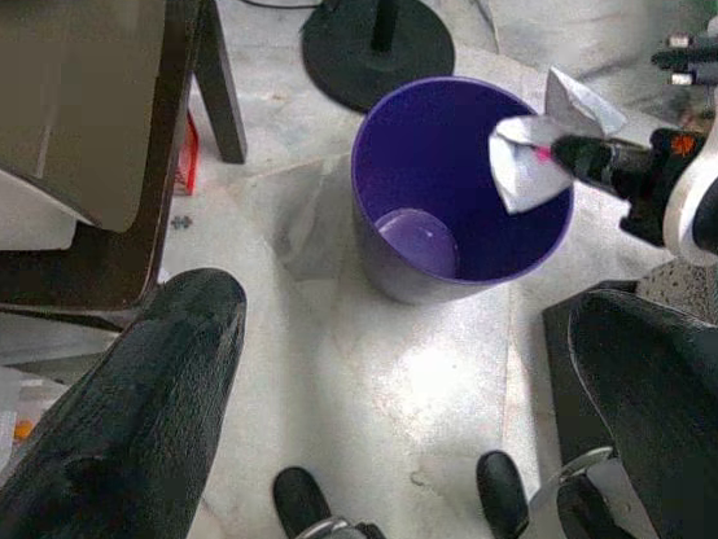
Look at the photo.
how much deeper in the frame is pixel (335, 284) than pixel (239, 334)
Measure in cm. Answer in a sentence. Pixel (335, 284) sits deeper in the scene than pixel (239, 334), by 75.1 centimeters.
Give me the depth of pixel (376, 21). Measure in cm. Answer in a sentence. The z-distance from the camera to pixel (376, 21) is 91.5 centimeters.
The purple bin at (456, 240) — depth, in cm? Answer in a sentence. The camera sees the purple bin at (456, 240) at a depth of 87.4 centimeters.
Depth of pixel (205, 245) from the viewer, in cm? Answer in a sentence. Pixel (205, 245) sits 84.5 centimeters from the camera.
distance from camera to pixel (539, 306), in cm? Answer in a sentence. The depth at pixel (539, 306) is 88.0 centimeters.
In this picture, how far from the camera is pixel (598, 70), in cm? Answer in a sentence. Pixel (598, 70) has a depth from the camera of 104.2 centimeters.
Distance from the purple bin at (456, 240) to pixel (539, 306), in cm? Answer in a sentence. Taking depth into account, pixel (539, 306) and the purple bin at (456, 240) are 18.0 centimeters apart.
Please tell me the depth of pixel (624, 515) as seen from the camera. Measure in cm. Answer in a sentence. The camera sees pixel (624, 515) at a depth of 41.7 centimeters.
